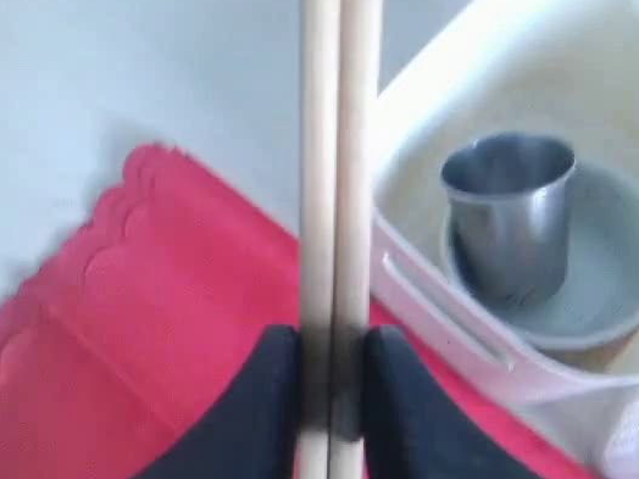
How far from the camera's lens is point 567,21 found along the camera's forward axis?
399 mm

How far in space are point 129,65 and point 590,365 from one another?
394mm

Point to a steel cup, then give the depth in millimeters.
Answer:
[512, 219], 332 millimeters

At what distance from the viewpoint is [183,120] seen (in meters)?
0.46

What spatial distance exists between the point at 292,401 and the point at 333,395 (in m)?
0.01

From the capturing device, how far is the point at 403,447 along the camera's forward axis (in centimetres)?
7.8

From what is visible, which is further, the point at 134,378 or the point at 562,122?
the point at 562,122

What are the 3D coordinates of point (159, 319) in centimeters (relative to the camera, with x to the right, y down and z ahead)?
(-10.4, 5.2, 39.8)

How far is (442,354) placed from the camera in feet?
1.19

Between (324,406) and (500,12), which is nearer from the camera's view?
(324,406)

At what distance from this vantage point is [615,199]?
1.242ft

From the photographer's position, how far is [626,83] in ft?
1.37

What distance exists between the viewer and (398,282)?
1.024 ft

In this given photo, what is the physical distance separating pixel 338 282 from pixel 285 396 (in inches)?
0.93

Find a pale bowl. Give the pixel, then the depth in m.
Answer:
(624, 289), 0.367 m

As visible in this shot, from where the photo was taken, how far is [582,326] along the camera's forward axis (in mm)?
380

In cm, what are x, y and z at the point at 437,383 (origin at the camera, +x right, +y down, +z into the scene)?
(1.8, 2.2, 9.5)

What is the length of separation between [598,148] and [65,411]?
1.341 feet
